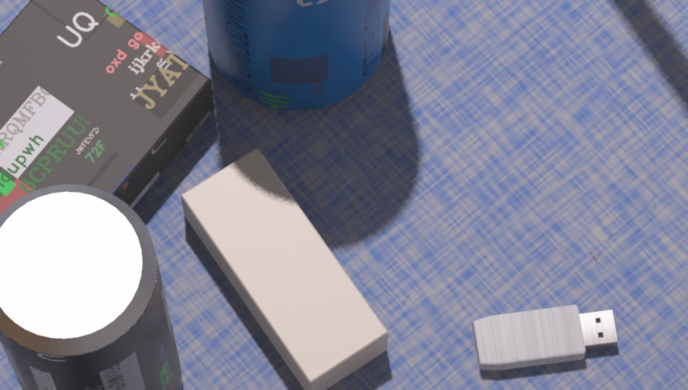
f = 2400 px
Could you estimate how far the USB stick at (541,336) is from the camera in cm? 82.6 cm
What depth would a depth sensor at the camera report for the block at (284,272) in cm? 81.9 cm
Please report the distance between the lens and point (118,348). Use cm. 70.7 cm
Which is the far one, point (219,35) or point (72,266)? point (219,35)
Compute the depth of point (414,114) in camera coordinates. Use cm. 86.3 cm
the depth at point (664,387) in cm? 82.9 cm
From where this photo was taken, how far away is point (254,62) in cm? 82.4 cm
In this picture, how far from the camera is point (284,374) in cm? 83.0 cm
